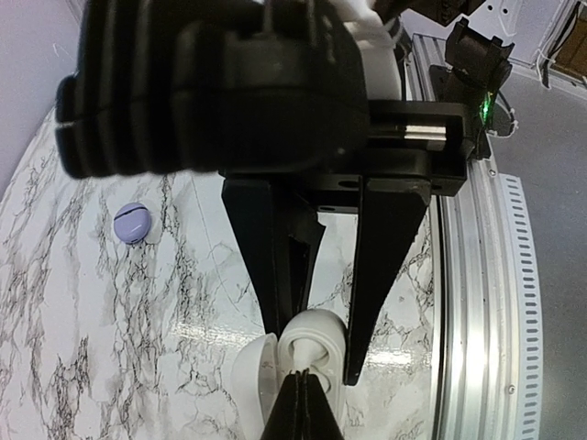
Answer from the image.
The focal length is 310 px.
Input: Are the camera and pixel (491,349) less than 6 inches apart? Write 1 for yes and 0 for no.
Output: 0
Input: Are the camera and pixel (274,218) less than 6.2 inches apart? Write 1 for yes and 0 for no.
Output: 1
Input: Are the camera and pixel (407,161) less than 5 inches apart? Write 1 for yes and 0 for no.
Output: 1
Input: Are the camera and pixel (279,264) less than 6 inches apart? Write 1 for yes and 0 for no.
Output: 1
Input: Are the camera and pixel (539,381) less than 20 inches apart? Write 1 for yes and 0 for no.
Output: 1
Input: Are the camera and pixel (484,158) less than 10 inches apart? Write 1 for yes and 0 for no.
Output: 0
